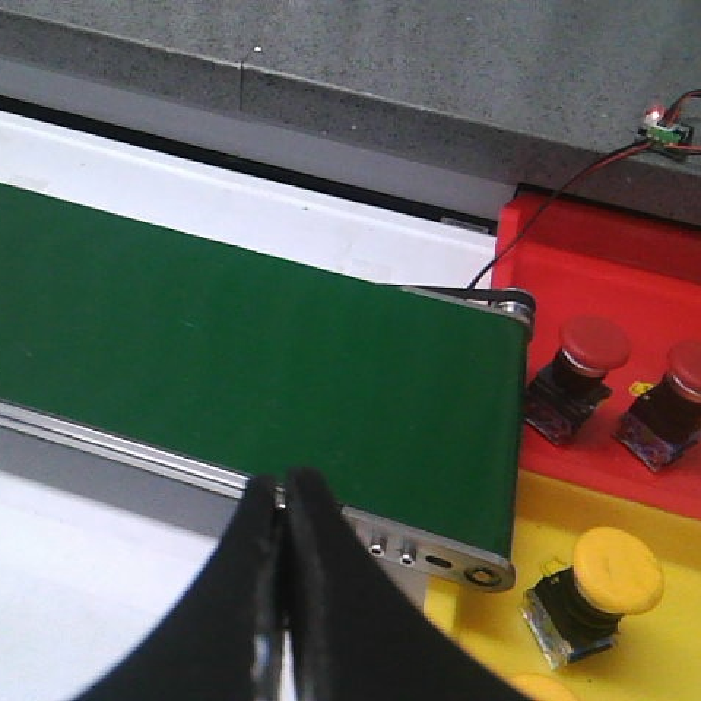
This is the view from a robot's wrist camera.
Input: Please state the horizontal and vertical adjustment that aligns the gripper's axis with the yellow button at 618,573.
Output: 13.8 cm right, 12.9 cm down
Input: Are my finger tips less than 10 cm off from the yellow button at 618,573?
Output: no
